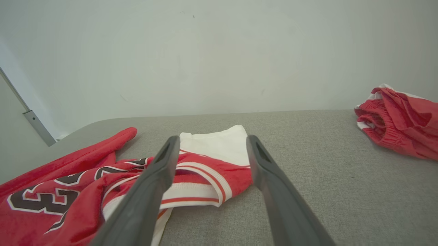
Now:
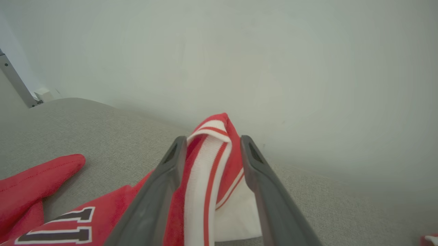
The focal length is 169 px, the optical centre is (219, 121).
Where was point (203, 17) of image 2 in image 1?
[219, 34]
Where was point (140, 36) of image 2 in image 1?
[181, 61]
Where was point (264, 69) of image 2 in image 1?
[268, 51]
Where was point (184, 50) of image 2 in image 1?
[212, 59]
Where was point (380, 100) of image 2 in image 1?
[353, 40]
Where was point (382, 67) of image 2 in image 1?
[342, 19]
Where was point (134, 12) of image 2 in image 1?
[176, 47]
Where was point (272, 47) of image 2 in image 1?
[268, 35]
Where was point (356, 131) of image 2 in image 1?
[348, 68]
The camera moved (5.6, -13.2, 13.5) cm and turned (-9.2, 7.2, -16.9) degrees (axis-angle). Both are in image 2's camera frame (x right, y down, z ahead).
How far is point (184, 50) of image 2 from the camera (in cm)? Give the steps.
Same point in image 1: (212, 59)
Lens distortion: small
Without the rotation = (212, 59) rotated by (9.2, -7.2, 16.9) degrees = (214, 23)
Shift in x = 214 - 184 = 30 px
Pixels from centre = 214 - 219 = -5 px
Depth = (focal length × move right - pixels from centre × move ahead) / shift = (169 × 5.6 - (-5) × 13.5) / 30 = (946.4 - (-67.5)) / 30 = 1013.9 / 30 = 33.8 cm
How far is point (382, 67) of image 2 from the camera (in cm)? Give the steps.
Same point in image 1: (342, 19)
Lens distortion: too large to triangulate
Depth by eye ≈ 25.4 cm
